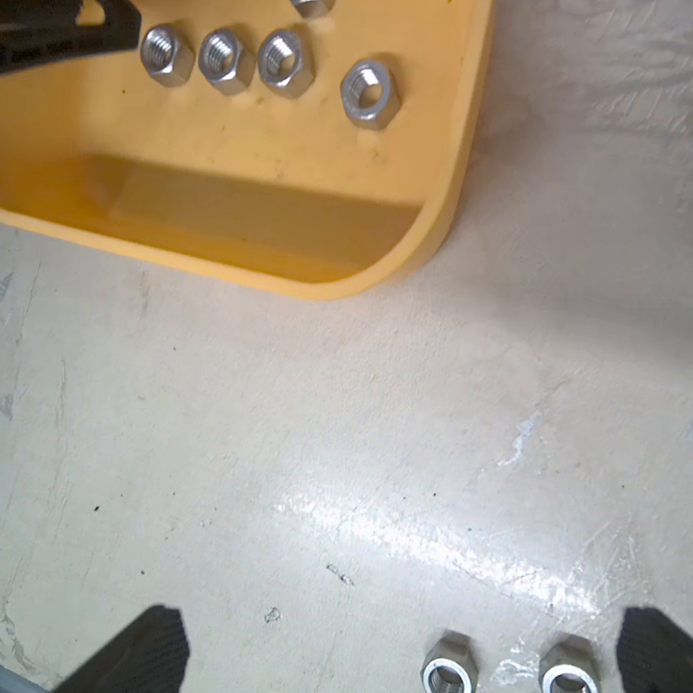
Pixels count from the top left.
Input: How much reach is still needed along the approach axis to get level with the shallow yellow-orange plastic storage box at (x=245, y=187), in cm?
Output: 19.8 cm
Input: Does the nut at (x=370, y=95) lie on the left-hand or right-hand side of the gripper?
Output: left
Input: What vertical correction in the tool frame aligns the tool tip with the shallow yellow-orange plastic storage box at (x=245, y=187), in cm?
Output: 5.9 cm up
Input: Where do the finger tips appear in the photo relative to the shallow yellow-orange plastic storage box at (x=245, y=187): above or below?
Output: below
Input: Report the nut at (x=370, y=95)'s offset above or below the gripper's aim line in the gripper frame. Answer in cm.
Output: 9.9 cm up
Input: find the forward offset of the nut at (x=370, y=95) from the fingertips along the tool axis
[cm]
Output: 19.1 cm
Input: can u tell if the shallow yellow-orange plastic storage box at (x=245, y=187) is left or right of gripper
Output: left
